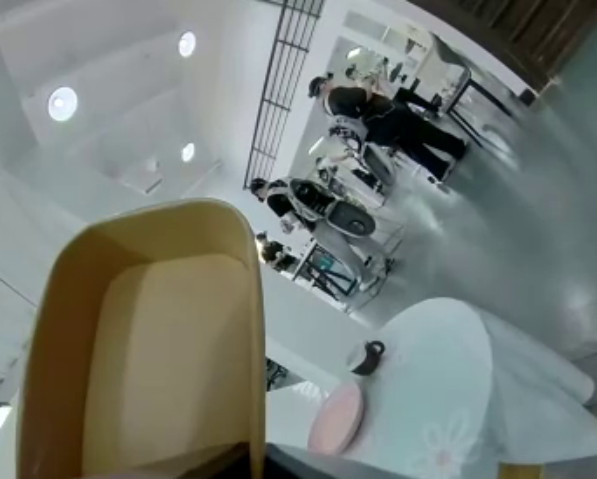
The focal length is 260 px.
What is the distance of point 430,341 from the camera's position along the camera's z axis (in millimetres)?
557

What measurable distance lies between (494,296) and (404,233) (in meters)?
1.804

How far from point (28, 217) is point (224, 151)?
6422 mm

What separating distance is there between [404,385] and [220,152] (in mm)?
7819

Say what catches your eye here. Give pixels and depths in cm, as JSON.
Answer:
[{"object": "container", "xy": [142, 357], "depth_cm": 12.2}, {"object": "table", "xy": [451, 392], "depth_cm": 39.4}]

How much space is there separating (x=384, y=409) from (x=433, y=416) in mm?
162

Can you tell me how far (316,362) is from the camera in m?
0.856

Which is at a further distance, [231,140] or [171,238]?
[231,140]

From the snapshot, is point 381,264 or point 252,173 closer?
point 381,264

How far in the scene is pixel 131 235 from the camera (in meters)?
0.145

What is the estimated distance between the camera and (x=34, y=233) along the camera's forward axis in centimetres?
142.6

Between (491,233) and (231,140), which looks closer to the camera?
(491,233)

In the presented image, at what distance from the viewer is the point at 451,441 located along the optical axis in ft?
1.027

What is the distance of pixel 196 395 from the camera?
111 millimetres

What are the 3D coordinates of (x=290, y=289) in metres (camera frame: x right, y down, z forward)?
(-0.028, 0.187, 0.991)

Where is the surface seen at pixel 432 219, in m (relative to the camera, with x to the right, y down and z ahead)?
(1.229, -0.220, 2.424)

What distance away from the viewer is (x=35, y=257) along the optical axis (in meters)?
1.491

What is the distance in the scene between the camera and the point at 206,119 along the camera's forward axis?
6748 mm
